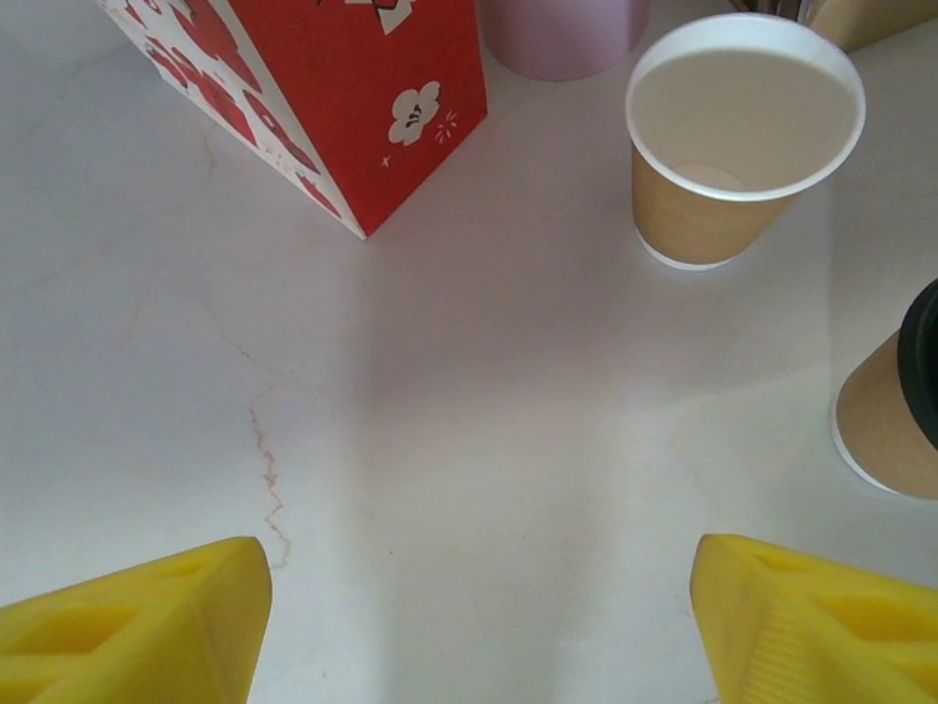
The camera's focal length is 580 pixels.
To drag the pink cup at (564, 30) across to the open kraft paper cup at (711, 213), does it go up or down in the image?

down

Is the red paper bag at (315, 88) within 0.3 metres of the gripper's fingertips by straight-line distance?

yes

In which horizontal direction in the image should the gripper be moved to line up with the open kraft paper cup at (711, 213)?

right

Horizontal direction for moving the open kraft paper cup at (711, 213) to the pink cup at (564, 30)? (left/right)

left

